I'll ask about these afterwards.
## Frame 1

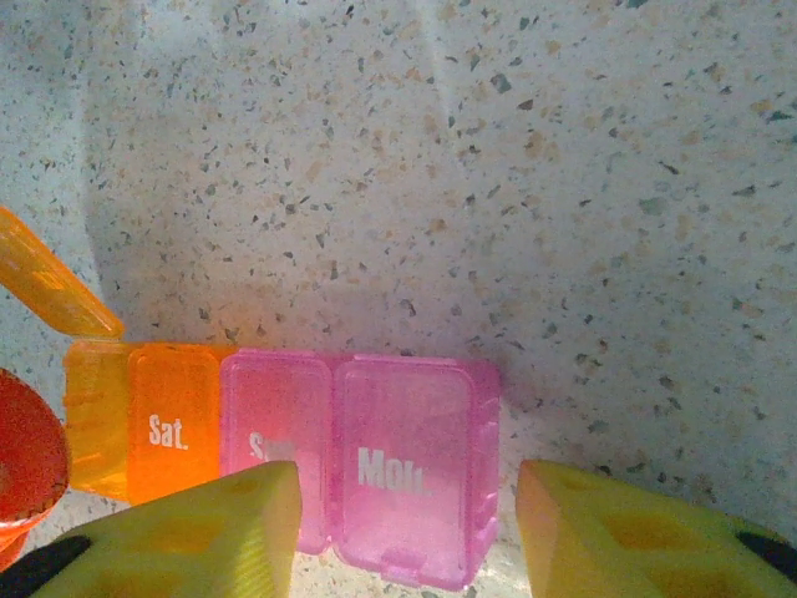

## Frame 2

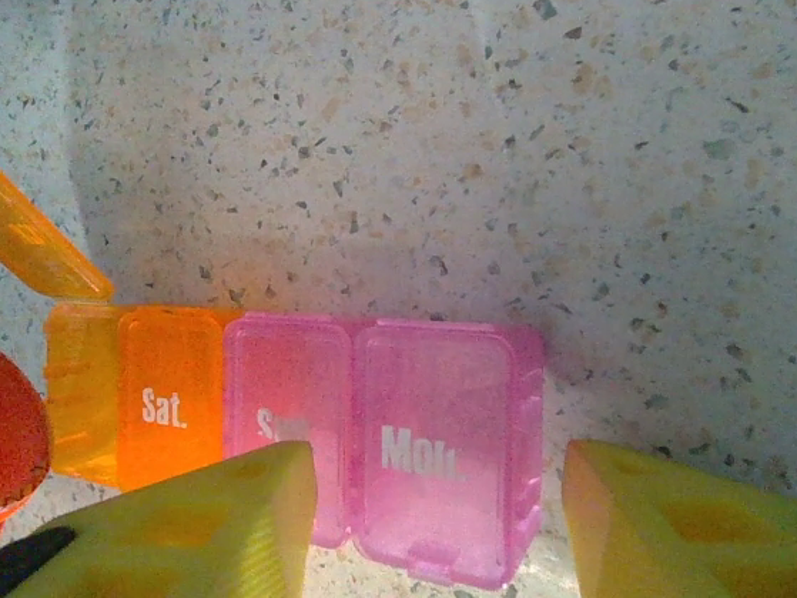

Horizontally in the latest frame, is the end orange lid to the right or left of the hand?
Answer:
left
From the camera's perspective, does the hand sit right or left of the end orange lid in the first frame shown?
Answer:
right
